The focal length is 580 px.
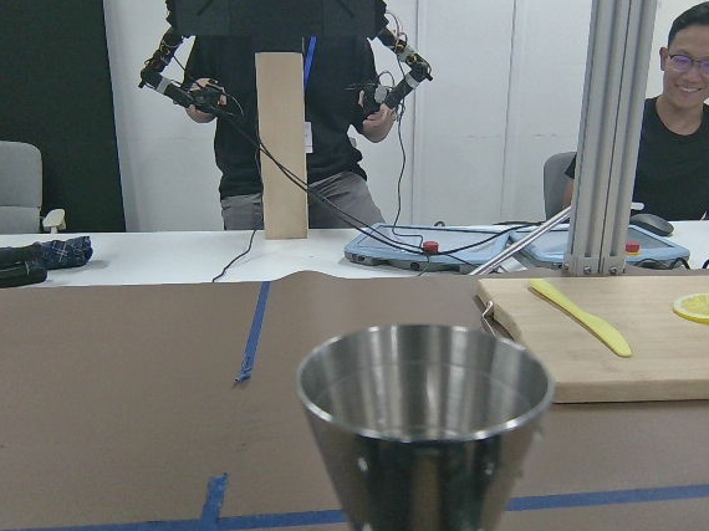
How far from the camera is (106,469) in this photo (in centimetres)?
35.8

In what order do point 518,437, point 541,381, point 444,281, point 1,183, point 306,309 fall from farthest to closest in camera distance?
1. point 1,183
2. point 444,281
3. point 306,309
4. point 541,381
5. point 518,437

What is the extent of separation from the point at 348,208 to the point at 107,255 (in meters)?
0.64

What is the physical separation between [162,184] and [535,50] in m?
1.71

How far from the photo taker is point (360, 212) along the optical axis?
1.57 m

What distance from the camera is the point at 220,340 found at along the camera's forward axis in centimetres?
53.6

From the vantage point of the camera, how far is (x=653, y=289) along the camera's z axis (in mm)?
604

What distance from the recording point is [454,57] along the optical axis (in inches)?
96.65

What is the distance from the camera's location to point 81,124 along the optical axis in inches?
89.58

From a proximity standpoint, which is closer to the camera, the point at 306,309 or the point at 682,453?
the point at 682,453

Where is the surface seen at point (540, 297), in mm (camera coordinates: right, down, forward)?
(188, 33, 579)

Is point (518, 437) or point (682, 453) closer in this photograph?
point (518, 437)

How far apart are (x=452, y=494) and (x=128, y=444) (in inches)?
10.83

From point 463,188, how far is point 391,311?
212.1cm

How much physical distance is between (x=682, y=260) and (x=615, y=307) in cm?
61.3

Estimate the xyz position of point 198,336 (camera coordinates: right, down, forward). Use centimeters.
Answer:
(-14.6, 6.6, 54.6)

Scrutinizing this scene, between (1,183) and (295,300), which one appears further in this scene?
(1,183)

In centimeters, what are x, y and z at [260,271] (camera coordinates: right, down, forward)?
(-17.2, 1.1, 106.7)

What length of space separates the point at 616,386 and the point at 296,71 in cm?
97.4

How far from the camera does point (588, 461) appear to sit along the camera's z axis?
14.06 inches

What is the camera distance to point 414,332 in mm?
240

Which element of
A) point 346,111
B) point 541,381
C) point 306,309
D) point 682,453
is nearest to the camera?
point 541,381

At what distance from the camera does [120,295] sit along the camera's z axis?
0.66 metres
